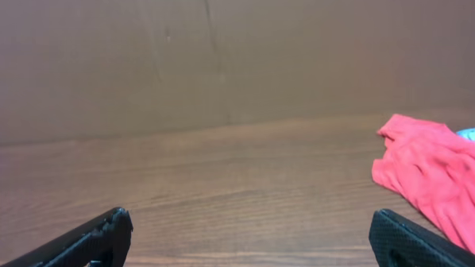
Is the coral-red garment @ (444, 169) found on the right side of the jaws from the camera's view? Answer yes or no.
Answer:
Yes
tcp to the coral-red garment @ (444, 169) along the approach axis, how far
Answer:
Approx. 265 mm.
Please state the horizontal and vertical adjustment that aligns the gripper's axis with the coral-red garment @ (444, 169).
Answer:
Right 300 mm, down 153 mm.
